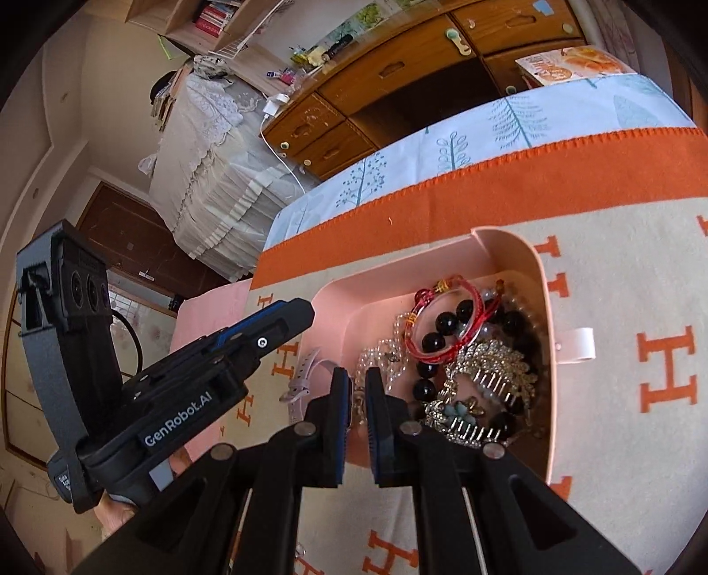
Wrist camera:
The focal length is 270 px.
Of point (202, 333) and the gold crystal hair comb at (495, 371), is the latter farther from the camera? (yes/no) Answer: No
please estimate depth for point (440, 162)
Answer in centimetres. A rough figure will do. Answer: 24 centimeters
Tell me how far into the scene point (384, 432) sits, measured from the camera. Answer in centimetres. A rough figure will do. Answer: 8 centimeters
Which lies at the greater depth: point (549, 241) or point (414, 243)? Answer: Point (414, 243)
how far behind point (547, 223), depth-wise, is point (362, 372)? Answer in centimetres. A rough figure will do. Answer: 7 centimeters
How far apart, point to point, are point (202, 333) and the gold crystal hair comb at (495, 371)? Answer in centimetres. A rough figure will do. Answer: 120 centimeters
